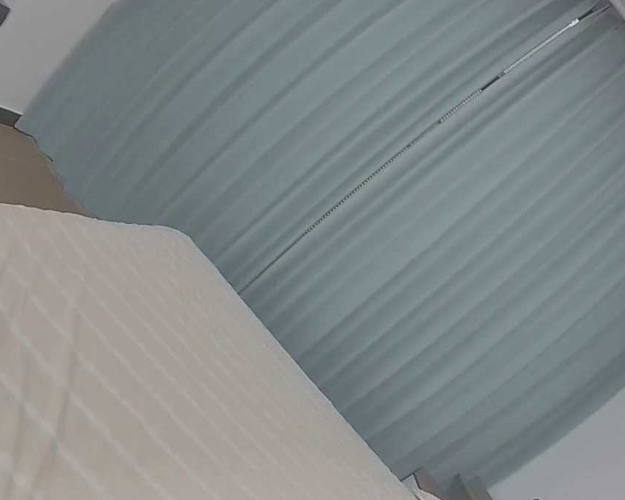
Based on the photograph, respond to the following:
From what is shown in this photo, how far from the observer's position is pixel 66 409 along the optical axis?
0.403 m

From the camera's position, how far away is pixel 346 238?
1750mm

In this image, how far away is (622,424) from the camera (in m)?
1.466

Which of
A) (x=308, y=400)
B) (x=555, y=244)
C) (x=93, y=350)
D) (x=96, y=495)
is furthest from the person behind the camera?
(x=555, y=244)

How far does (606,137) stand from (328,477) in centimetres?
203.2

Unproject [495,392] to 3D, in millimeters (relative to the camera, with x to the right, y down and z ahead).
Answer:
(932, 669, 1718)

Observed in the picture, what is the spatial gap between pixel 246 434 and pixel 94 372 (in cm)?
36.9

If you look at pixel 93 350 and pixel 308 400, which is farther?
pixel 308 400

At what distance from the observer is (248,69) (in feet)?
5.845

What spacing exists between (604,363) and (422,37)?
1846 millimetres

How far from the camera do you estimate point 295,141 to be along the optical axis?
1.767 meters

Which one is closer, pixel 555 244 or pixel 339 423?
pixel 339 423

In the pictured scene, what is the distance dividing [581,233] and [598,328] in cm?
49.1

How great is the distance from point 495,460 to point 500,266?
1033 mm

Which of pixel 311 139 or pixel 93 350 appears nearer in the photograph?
pixel 93 350

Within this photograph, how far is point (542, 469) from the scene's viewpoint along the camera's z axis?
1.591m

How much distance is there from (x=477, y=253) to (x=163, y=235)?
134.2 centimetres

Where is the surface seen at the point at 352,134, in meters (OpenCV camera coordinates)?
(0.182, -0.524, 1.751)

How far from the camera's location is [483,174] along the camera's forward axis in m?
1.718

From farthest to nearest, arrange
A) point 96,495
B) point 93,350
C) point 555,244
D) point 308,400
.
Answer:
1. point 555,244
2. point 308,400
3. point 93,350
4. point 96,495

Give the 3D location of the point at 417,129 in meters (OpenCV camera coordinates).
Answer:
(0.468, -0.555, 1.735)

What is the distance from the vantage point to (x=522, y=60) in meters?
1.709

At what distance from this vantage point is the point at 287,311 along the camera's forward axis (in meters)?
1.763
